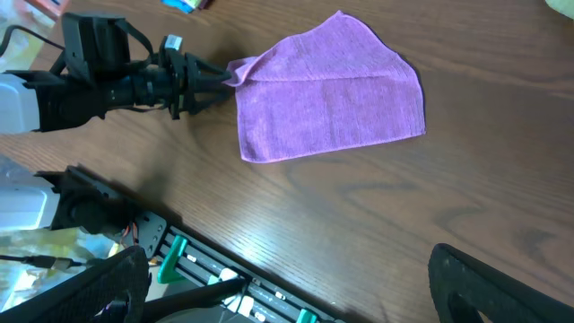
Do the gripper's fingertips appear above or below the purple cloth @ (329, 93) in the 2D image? Below
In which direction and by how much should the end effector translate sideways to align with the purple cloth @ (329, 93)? Right 0.072 metres
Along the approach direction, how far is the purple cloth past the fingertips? 0.411 metres
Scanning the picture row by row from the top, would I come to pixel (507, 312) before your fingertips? No
